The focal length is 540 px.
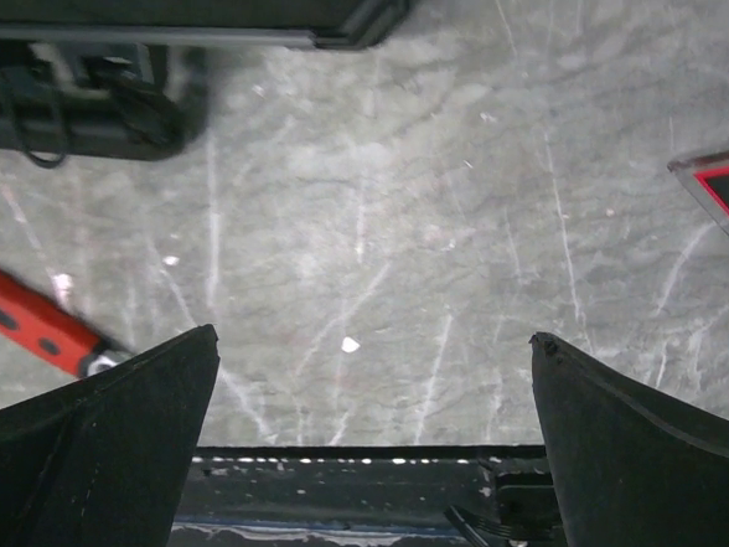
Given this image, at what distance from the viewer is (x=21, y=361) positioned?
1.207 feet

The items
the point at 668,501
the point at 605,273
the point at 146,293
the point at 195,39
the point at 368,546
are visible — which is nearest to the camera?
the point at 668,501

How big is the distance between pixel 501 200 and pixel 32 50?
208mm

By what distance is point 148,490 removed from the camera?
0.367 feet

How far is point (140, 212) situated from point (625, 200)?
0.769 feet

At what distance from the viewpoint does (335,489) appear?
34.6 cm

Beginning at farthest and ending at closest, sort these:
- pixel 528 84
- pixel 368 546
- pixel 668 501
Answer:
pixel 368 546 → pixel 528 84 → pixel 668 501

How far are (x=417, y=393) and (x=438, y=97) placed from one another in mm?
157

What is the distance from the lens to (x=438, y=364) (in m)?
0.281

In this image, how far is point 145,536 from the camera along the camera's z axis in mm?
111

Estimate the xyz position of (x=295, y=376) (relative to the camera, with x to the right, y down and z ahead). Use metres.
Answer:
(-0.039, 0.059, 0.310)

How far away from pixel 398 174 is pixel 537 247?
70 millimetres

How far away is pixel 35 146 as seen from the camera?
25.5 cm

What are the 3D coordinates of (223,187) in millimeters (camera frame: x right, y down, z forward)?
(-68, -42, 264)

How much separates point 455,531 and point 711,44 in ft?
0.964

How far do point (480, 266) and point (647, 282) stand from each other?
7.4cm

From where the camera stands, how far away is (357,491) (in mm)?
341

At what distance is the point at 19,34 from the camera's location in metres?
0.194

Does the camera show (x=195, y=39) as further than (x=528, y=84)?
No

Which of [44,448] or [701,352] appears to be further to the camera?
[701,352]

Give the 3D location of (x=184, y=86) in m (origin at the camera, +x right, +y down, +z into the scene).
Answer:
(-0.081, -0.084, 0.245)

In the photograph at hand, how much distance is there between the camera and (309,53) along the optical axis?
0.224m

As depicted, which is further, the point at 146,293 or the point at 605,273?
the point at 146,293
